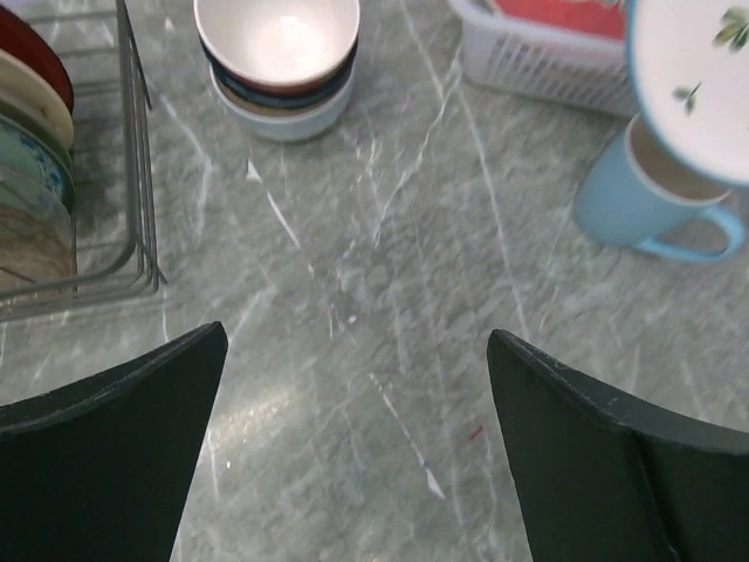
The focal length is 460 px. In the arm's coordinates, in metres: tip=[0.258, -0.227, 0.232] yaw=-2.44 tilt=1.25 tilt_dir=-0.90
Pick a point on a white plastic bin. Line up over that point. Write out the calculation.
White plastic bin: pixel (542, 61)
Where the gripper would land: (344, 409)
Gap right in the image ~ 0.157 m
Gap up in the image ~ 0.279 m
Image right, in the arm's axes = (cos(yaw), sin(yaw)) = (cos(-2.44), sin(-2.44)) = (-0.764, -0.645)
Image up, in the arm's axes = (-sin(yaw), cos(yaw)) = (0.645, -0.764)
Move = gap right * image right + gap up * image up = 0.157 * (-0.764, -0.645) + 0.279 * (0.645, -0.764) = (0.060, -0.314) m
New position = tip + move = (0.258, -0.227) + (0.060, -0.314) = (0.318, -0.541) m
Length of the move = sqrt(0.060**2 + (-0.314)**2) = 0.320 m
Lined up before the move (within 0.02 m)? 0.320 >= 0.02, so no
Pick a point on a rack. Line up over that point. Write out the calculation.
Rack: pixel (112, 219)
Where the gripper would land: (344, 409)
Gap right in the image ~ -0.203 m
Gap up in the image ~ 0.153 m
Image right, in the arm's axes = (cos(yaw), sin(yaw)) = (cos(-2.44), sin(-2.44)) = (-0.764, -0.645)
Image up, in the arm's axes = (-sin(yaw), cos(yaw)) = (0.645, -0.764)
Move = gap right * image right + gap up * image up = -0.203 * (-0.764, -0.645) + 0.153 * (0.645, -0.764) = (0.254, 0.014) m
New position = tip + move = (0.258, -0.227) + (0.254, 0.014) = (0.512, -0.213) m
Length of the move = sqrt(0.254**2 + 0.014**2) = 0.254 m
Lined up before the move (within 0.02 m)? 0.254 >= 0.02, so no
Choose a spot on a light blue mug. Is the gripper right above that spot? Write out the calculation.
Light blue mug: pixel (638, 193)
Where the gripper would land: (344, 409)
Gap right in the image ~ 0.200 m
Gap up in the image ~ 0.139 m
Image right, in the arm's axes = (cos(yaw), sin(yaw)) = (cos(-2.44), sin(-2.44)) = (-0.764, -0.645)
Image up, in the arm's axes = (-sin(yaw), cos(yaw)) = (0.645, -0.764)
Move = gap right * image right + gap up * image up = 0.200 * (-0.764, -0.645) + 0.139 * (0.645, -0.764) = (-0.063, -0.235) m
New position = tip + move = (0.258, -0.227) + (-0.063, -0.235) = (0.195, -0.462) m
Length of the move = sqrt((-0.063)**2 + (-0.235)**2) = 0.243 m
Lined up (within 0.02 m)? 0.243 >= 0.02, so no
